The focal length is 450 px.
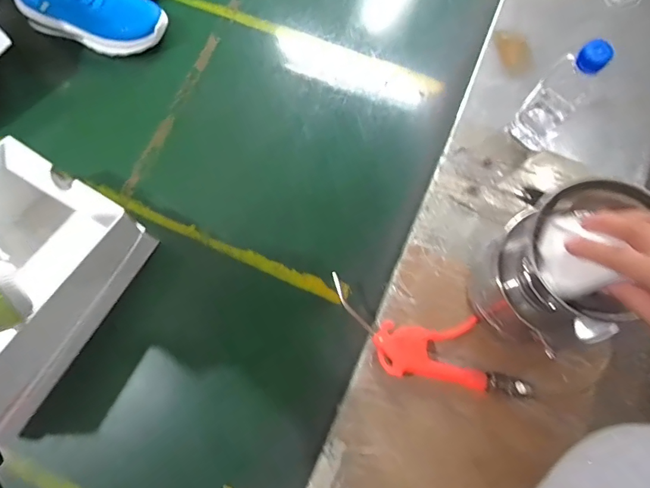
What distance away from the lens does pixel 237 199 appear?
64.3cm

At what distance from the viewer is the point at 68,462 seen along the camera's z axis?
541mm

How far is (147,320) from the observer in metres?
0.597

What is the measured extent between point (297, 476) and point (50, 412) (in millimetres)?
320

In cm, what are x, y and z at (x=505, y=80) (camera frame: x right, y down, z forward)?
(26.7, -24.3, 66.0)

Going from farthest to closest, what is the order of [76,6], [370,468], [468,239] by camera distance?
[76,6] > [468,239] > [370,468]

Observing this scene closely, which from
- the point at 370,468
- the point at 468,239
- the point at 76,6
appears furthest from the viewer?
the point at 76,6

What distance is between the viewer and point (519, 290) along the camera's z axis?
46.2 cm

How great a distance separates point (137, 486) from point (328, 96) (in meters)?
0.580

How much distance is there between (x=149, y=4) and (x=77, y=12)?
10.3 cm

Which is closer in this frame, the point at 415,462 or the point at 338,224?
the point at 415,462

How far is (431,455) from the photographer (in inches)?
19.93

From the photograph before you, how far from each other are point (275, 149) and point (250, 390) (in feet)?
1.118

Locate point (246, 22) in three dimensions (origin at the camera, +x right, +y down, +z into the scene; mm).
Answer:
(-129, -361, 728)

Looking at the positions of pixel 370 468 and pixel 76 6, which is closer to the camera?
pixel 370 468

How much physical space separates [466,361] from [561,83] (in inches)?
17.43

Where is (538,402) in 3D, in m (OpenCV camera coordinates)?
(0.255, 0.189, 0.532)

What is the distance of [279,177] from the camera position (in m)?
0.640

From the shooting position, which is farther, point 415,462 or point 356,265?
point 356,265

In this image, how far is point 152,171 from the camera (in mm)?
650

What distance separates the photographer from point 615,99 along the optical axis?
0.644 m

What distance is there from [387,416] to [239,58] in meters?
0.573

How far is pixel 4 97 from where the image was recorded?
720 millimetres
